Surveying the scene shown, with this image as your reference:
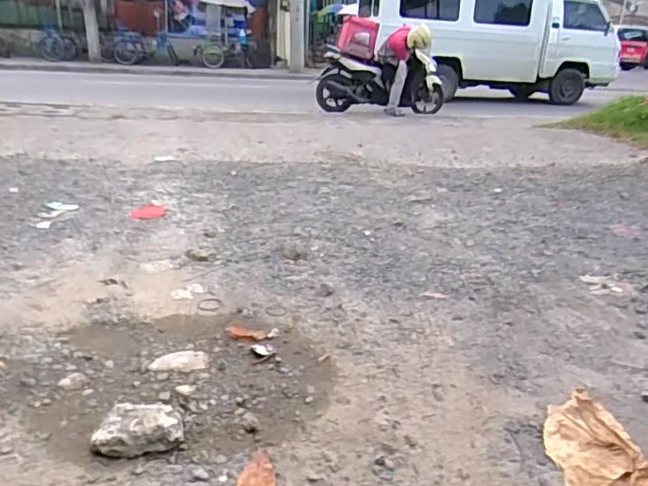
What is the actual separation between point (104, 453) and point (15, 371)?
0.47 metres

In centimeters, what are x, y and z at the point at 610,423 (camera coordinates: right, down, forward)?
(72.0, 45.3, 138.1)

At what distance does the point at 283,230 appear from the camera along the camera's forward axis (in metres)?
2.81

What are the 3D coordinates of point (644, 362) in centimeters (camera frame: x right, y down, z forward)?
(99.8, 37.3, 171.0)

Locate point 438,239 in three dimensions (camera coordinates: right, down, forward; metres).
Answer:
(0.575, -0.020, 2.757)

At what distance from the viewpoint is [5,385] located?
143.9cm

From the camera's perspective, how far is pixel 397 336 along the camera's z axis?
1809 mm

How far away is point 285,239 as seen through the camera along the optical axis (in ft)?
8.80

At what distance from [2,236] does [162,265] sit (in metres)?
0.88

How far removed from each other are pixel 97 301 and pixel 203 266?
0.49 m

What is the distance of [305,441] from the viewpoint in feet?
4.25

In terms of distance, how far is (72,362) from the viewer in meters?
1.57

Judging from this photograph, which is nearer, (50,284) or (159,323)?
(159,323)

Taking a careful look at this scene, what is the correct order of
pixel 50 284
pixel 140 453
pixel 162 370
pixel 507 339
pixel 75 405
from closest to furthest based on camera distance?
1. pixel 140 453
2. pixel 75 405
3. pixel 162 370
4. pixel 507 339
5. pixel 50 284

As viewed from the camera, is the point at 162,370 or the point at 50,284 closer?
the point at 162,370

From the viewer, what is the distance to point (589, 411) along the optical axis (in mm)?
1429

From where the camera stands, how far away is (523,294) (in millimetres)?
2118

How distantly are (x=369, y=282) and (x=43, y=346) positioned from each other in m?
1.18

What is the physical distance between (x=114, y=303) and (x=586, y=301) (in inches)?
70.77

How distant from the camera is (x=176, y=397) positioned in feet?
4.71

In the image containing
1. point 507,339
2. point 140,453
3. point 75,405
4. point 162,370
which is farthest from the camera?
point 507,339

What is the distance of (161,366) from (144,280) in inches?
25.81

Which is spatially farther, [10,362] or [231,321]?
[231,321]
